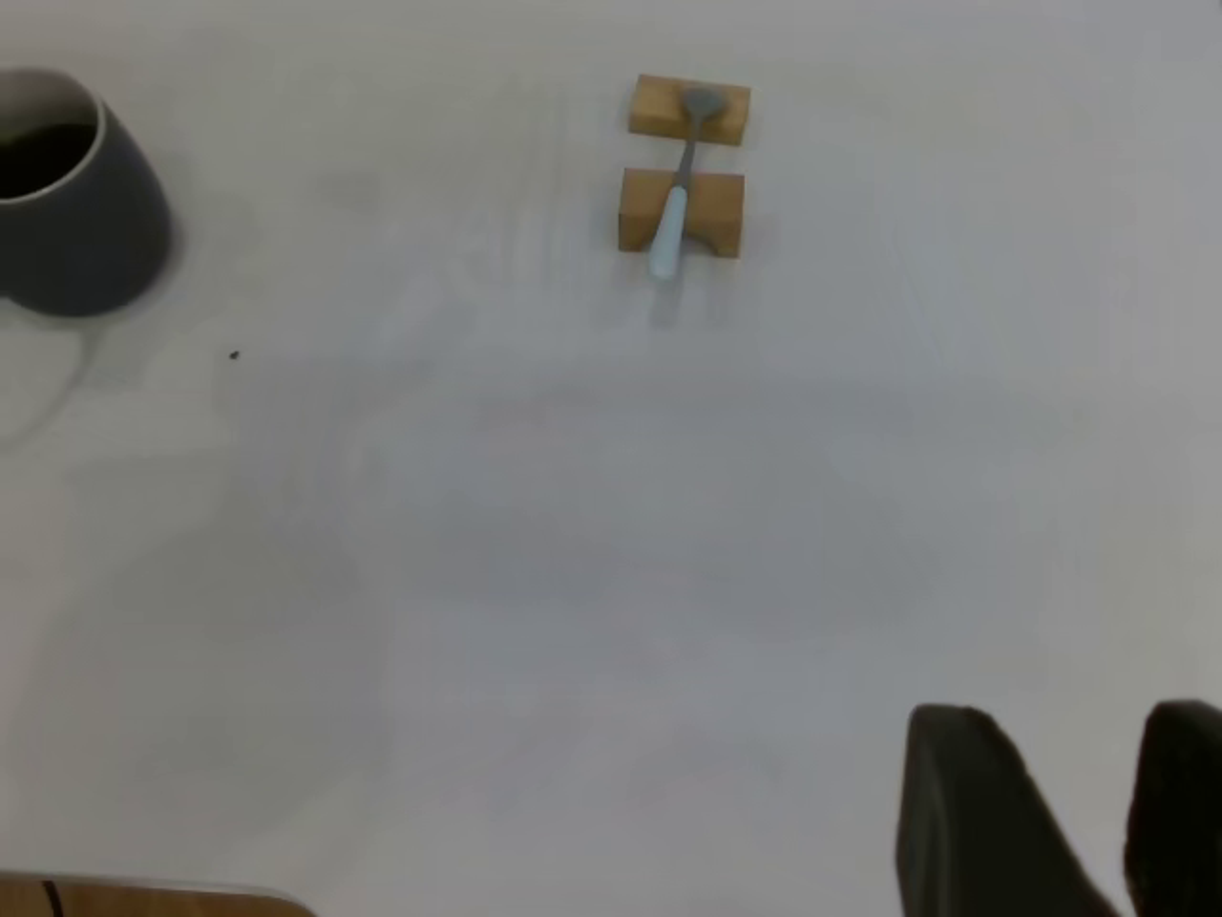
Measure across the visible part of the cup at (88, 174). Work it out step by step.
True size ≈ 10.2 cm
Edges: (88, 90), (88, 316)
Apparent size = 316 − 90 = 226 px
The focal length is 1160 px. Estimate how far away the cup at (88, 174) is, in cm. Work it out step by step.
Depth = focal length × true size ÷ apparent size = 1160 × 10.2 ÷ 226 = 52.4 cm
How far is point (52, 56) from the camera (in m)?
0.650
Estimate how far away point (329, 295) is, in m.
0.572
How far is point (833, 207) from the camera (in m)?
0.594
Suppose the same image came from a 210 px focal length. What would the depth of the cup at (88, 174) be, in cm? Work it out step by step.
Depth = focal length × true size ÷ apparent size = 210 × 10.2 ÷ 226 = 9.5 cm
